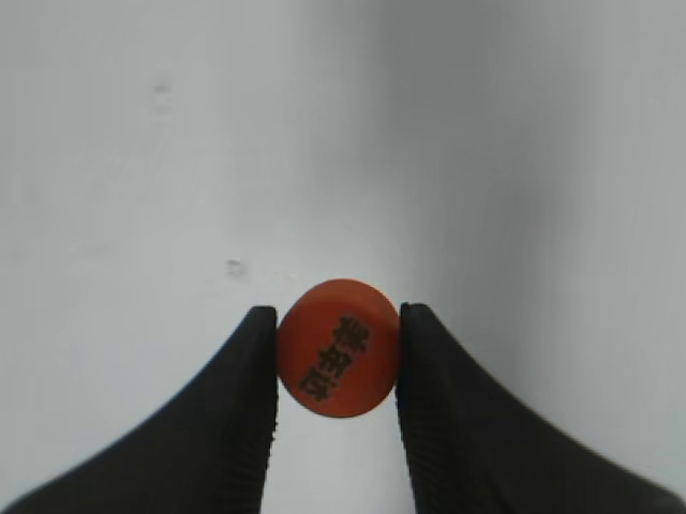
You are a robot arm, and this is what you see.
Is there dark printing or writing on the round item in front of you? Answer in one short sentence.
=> Yes, there are dark markings on it.
From the camera, how far is the orange cap near (338,362)?
=> 0.114m
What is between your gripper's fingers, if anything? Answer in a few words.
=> A round orange-red cap-like object
Where along the depth axis is point (595,371), counting from the camera?
=> 0.232m
Can you see whether point (506,164) or point (175,405) is farther from the camera?
=> point (506,164)
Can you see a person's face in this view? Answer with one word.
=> No
distance camera point (521,187)
=> 0.222m
